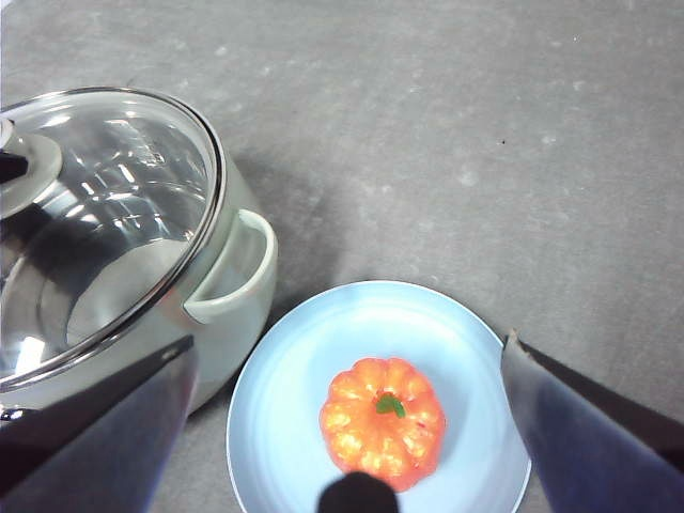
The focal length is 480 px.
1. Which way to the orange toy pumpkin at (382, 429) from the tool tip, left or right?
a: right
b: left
a: right
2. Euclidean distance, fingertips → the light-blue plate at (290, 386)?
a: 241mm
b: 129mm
a: 241mm
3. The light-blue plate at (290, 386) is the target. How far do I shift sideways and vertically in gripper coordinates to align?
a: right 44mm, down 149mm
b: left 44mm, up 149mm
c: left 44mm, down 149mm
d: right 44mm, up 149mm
c: left 44mm, down 149mm
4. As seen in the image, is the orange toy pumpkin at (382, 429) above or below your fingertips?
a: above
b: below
b: below
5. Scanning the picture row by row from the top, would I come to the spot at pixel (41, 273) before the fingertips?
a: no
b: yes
b: yes
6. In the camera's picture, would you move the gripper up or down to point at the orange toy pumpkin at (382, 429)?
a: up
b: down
b: down
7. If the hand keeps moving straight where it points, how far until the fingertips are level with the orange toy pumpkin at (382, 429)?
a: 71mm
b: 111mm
b: 111mm
